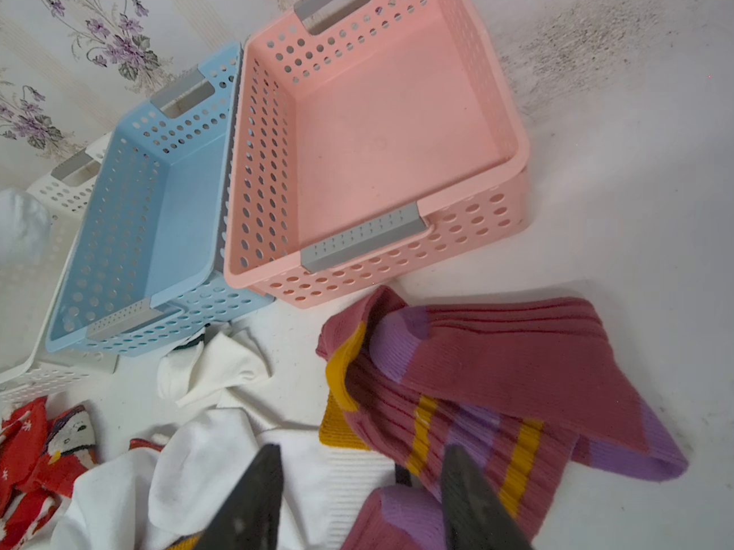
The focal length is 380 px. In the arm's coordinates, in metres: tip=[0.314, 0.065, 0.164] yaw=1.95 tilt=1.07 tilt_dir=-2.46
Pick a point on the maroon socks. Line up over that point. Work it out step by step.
Maroon socks: pixel (515, 371)
Spot straight below the gripper: (488, 479)
Gap right in the image ≈ 0.027 m
Gap up in the image ≈ 0.047 m
Image right, in the arm's axes = (cos(yaw), sin(yaw)) = (cos(1.95), sin(1.95)) = (-0.370, 0.929)
Image up, in the arm's axes = (-sin(yaw), cos(yaw)) = (-0.929, -0.370)
Move = gap right * image right + gap up * image up = 0.027 * (-0.370, 0.929) + 0.047 * (-0.929, -0.370) = (-0.054, 0.008) m
Goal = tip + move = (0.314, 0.065) + (-0.054, 0.008) = (0.260, 0.073) m
Distance to move = sqrt((-0.054)^2 + 0.008^2) = 0.055 m
Lined up before moving (within 0.02 m)? 0.055 >= 0.02, so no
